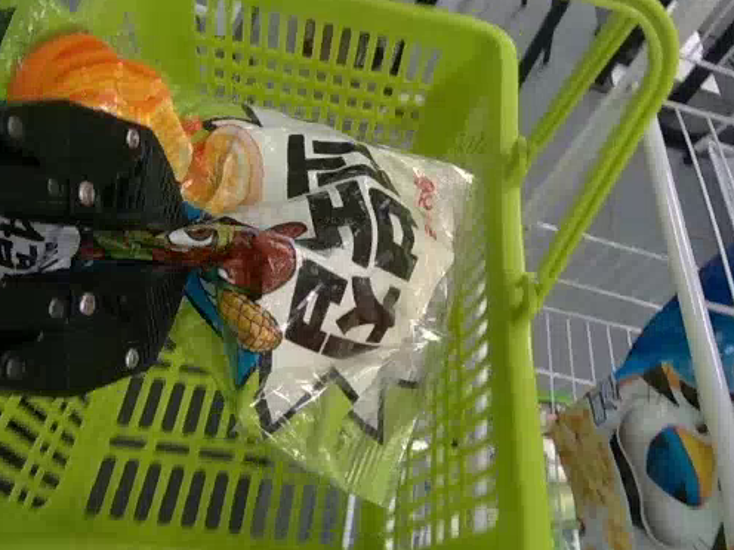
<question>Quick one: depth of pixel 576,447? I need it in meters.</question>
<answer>0.512 m</answer>
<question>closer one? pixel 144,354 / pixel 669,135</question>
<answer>pixel 144,354</answer>
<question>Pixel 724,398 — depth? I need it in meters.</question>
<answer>0.254 m</answer>
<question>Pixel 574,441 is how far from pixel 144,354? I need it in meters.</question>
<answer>0.449 m</answer>
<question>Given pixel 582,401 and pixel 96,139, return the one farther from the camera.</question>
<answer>pixel 582,401</answer>
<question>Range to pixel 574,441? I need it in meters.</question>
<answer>0.515 m</answer>
